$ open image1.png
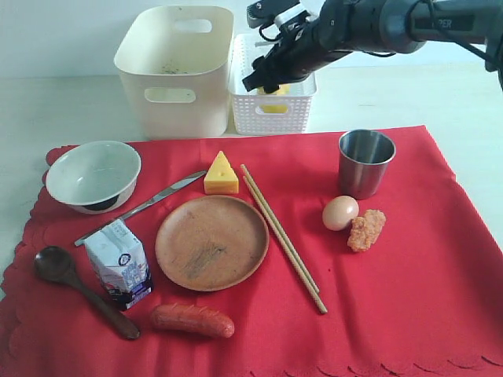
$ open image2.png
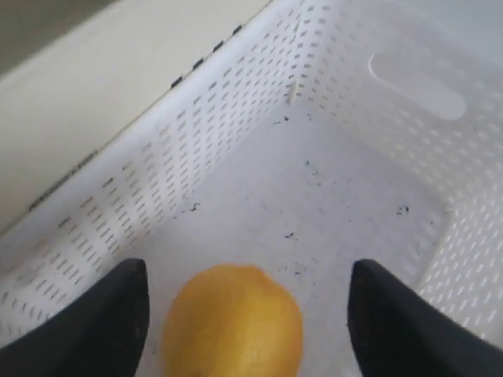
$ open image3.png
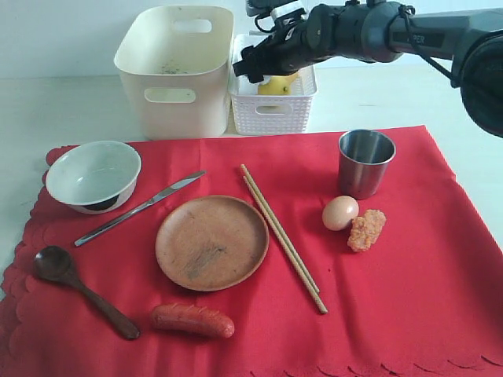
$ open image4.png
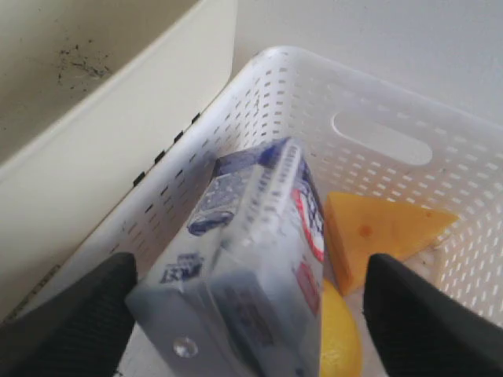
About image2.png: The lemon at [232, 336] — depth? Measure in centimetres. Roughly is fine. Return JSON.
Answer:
{"estimate_cm": 16}
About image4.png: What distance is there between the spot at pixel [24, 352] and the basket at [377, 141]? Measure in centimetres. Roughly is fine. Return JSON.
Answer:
{"estimate_cm": 19}
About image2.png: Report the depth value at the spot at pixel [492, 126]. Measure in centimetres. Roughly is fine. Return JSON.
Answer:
{"estimate_cm": 21}
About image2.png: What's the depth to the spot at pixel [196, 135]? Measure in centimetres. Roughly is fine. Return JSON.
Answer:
{"estimate_cm": 19}
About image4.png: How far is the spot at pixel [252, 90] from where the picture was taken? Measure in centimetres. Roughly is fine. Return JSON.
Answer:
{"estimate_cm": 20}
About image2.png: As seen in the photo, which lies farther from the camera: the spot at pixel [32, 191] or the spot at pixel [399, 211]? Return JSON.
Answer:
{"estimate": "spot at pixel [399, 211]"}
